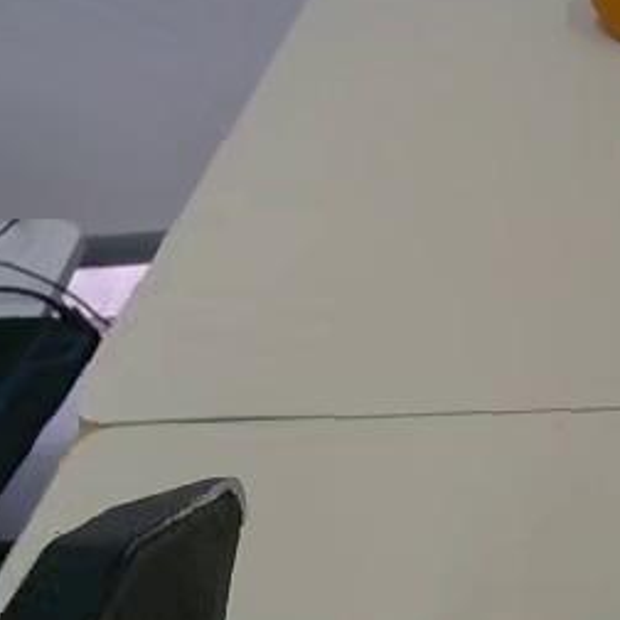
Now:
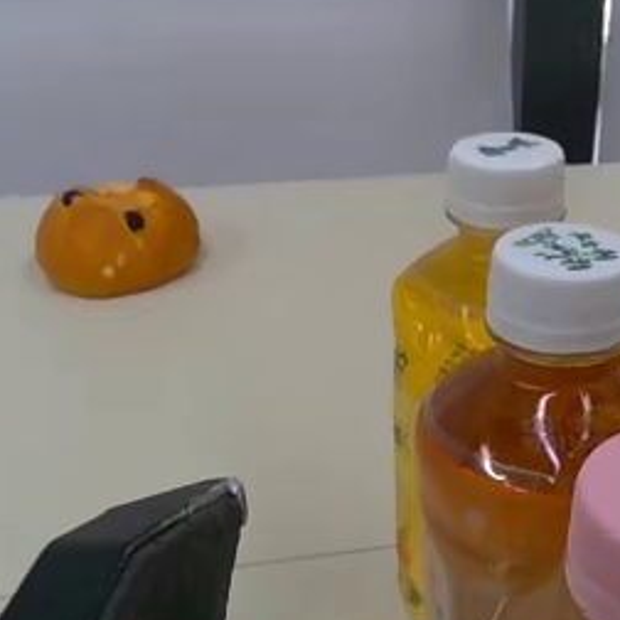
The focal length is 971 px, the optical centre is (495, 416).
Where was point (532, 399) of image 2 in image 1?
out of view
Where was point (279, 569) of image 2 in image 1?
out of view
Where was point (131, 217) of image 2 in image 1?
out of view
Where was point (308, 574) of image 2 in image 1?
out of view
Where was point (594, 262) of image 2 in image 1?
out of view
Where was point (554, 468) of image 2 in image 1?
out of view
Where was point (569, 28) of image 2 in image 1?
out of view
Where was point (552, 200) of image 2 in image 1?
out of view
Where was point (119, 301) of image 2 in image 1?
out of view
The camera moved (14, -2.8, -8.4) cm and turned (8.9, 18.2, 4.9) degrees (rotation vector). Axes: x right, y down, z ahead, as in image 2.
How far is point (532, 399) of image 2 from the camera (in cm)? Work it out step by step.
Same point in image 1: out of view, so can't triangulate
Estimated depth ≈ 19.4 cm
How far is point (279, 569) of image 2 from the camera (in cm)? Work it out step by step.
Same point in image 1: out of view, so can't triangulate
Estimated depth ≈ 33.7 cm
